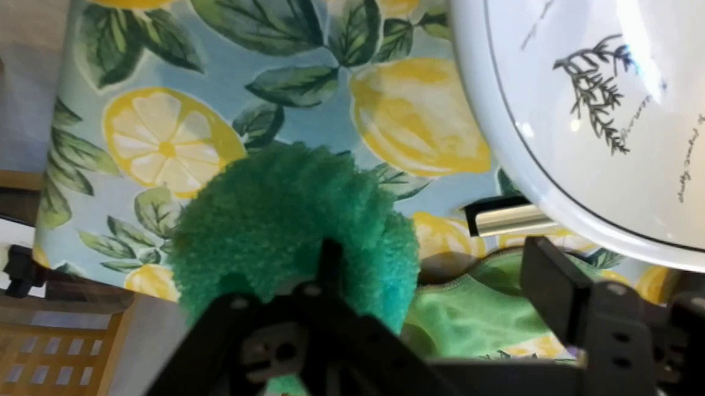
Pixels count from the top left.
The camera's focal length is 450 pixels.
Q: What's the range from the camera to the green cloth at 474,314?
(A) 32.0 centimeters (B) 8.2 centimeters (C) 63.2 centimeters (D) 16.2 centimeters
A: (A)
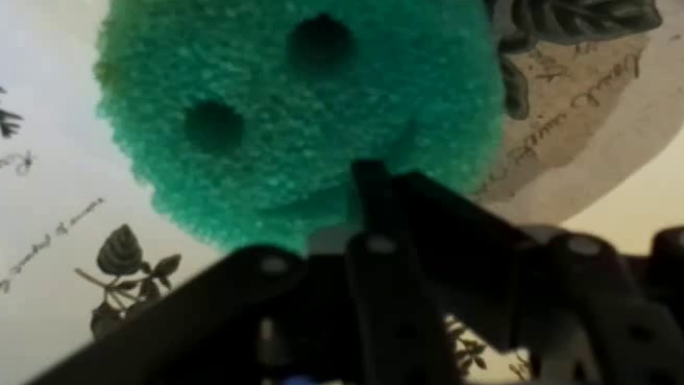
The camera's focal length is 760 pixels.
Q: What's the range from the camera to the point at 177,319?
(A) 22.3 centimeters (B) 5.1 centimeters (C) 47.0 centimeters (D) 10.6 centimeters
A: (D)
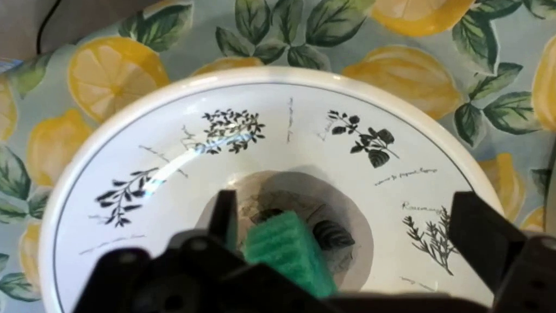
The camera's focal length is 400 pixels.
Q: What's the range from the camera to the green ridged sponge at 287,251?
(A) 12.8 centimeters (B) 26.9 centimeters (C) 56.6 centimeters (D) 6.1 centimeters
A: (B)
